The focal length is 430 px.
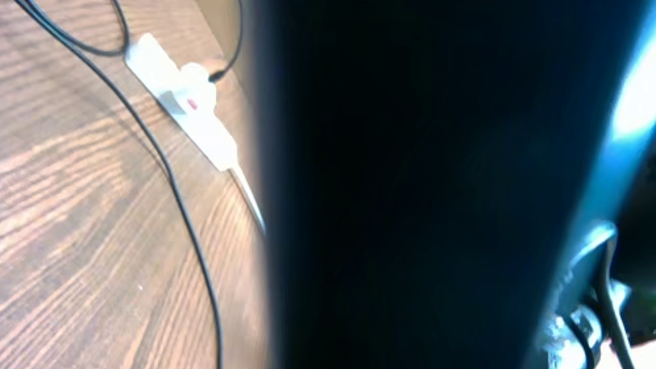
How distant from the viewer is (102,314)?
1.050 feet

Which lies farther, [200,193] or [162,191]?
[200,193]

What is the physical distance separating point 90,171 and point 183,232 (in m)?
0.131

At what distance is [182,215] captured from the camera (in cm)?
48.6

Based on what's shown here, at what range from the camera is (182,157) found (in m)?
0.540

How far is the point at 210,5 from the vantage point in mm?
873

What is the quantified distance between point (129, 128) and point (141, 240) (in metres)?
0.129

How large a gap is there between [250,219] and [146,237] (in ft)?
0.895

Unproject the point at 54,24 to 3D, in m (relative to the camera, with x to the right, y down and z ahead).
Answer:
(-0.257, -0.150, 0.398)

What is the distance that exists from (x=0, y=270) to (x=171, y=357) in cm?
16.5

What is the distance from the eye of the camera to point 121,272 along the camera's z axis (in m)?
0.359

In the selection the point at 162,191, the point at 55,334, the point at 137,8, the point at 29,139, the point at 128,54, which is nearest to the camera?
the point at 55,334

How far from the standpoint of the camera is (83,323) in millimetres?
302

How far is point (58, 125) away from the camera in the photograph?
1.167ft

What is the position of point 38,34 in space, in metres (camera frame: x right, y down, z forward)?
(-0.256, -0.133, 0.376)

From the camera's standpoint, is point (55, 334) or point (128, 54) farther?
point (128, 54)

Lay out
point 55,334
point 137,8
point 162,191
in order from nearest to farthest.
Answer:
point 55,334 < point 162,191 < point 137,8

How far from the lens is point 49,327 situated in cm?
27.5

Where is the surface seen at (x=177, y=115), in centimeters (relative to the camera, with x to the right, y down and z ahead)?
(-19.6, -9.0, 55.6)

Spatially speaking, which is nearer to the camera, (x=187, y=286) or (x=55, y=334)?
(x=55, y=334)

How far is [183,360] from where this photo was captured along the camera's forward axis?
387 mm

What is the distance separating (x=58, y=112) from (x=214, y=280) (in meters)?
0.239

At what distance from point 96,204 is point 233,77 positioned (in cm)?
59.0
